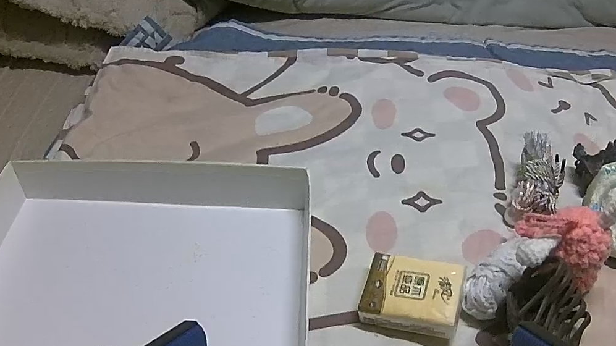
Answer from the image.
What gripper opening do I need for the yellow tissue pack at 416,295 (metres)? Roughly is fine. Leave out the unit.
0.07
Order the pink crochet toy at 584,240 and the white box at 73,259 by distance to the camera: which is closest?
pink crochet toy
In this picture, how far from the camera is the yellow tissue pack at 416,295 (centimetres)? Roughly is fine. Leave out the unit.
33
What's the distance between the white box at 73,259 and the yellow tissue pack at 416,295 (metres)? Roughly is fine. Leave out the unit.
0.30
